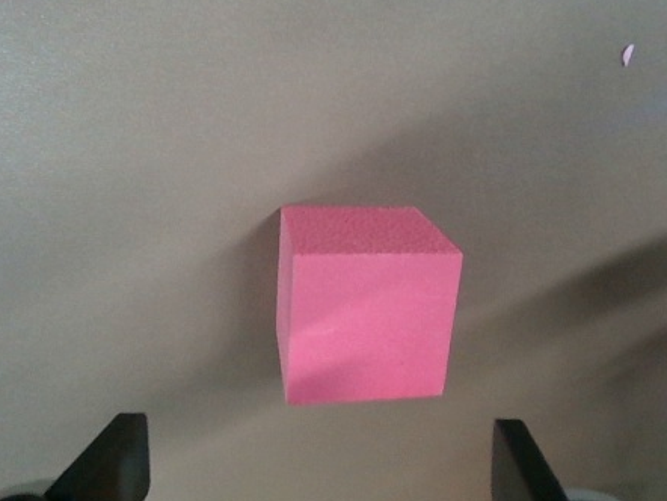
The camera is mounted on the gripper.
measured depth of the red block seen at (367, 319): 21 cm.
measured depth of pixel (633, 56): 25 cm.
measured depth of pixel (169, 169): 24 cm.
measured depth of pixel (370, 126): 24 cm.
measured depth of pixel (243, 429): 29 cm.
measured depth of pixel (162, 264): 25 cm.
